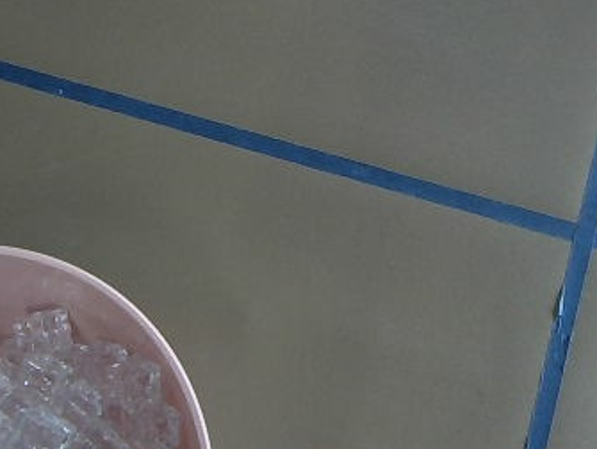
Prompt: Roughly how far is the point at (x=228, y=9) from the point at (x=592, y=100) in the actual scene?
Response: 205 mm

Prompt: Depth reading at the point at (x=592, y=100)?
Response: 434 mm

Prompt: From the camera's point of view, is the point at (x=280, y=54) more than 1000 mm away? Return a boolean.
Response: false

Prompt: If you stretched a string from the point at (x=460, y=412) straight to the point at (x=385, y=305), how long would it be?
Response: 64 mm

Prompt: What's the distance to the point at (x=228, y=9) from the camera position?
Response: 455 mm

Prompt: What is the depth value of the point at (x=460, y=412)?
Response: 408 mm

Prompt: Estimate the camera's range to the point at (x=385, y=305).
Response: 420 mm

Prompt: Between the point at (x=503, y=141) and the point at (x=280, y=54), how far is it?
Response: 130 mm

